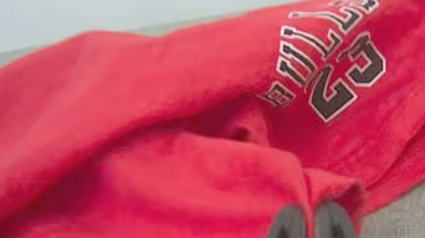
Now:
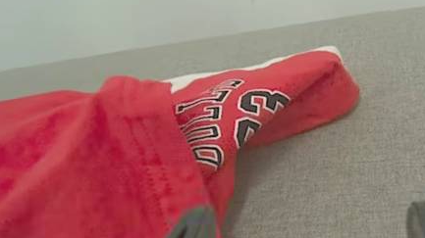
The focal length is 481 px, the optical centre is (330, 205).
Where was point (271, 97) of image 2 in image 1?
moved
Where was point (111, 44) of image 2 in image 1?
[222, 8]
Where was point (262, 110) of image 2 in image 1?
moved
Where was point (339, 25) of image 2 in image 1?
out of view
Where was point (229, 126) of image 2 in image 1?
moved
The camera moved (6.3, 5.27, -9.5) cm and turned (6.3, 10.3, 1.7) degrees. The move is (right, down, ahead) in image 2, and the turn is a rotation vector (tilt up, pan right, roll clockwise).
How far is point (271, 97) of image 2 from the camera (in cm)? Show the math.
Same point in image 1: it moved, so can't triangulate
Estimated depth ≈ 22.2 cm
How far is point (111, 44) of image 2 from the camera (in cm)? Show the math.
Same point in image 1: (222, 8)
Lens distortion: small
Corrected for the turn = (222, 8) rotated by (-6.3, -10.3, -1.7) degrees = (127, 62)
Disparity in y = 62 − 44 = 18 px
Pixels from centre = 62 − 205 = -143 px
Depth = (focal length × move down − pixels from centre × move ahead) / disparity = (481 × 5.27 − (-143) × (-9.5)) / 18 = (2534.87 − 1358.5) / 18 = 1176.37 / 18 = 65.4 cm
